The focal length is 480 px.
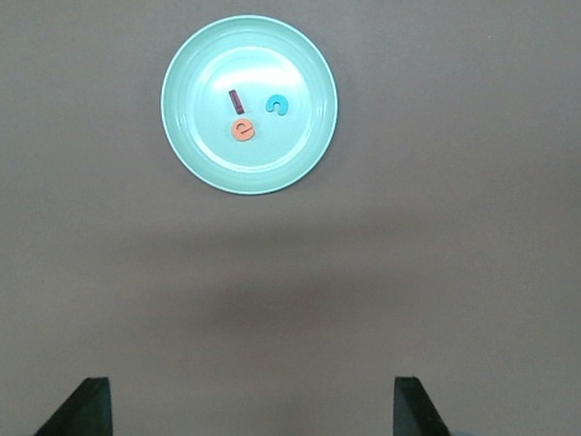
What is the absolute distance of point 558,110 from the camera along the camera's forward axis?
56.7 centimetres

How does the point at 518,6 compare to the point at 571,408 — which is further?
the point at 571,408

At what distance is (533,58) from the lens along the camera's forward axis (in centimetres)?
55.4

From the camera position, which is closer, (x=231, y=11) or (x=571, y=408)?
(x=231, y=11)

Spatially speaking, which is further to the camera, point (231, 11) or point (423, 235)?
point (423, 235)

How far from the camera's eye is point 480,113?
1.854 feet

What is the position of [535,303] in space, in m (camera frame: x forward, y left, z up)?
(0.613, -0.312, -0.108)

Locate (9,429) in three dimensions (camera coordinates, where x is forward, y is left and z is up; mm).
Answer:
(630, 372, -279)

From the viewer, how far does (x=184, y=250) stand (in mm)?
588

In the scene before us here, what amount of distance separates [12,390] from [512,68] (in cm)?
74.1

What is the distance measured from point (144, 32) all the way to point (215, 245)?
10.28 inches

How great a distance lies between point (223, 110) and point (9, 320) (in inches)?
14.96

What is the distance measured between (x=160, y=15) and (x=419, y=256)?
419mm

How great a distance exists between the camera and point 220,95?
1.800 ft

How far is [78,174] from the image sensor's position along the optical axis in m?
0.567

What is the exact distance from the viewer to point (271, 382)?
24.60 inches

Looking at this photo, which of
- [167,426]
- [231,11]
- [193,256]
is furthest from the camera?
[167,426]

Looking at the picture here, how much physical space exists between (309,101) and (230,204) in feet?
0.503

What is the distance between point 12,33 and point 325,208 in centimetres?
41.4

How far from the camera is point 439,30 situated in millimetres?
545

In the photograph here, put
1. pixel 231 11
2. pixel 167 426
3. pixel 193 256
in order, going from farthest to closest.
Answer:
pixel 167 426 > pixel 193 256 > pixel 231 11

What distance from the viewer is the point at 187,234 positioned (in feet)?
1.918

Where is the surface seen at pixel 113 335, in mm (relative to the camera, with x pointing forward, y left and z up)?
(607, 226, -149)
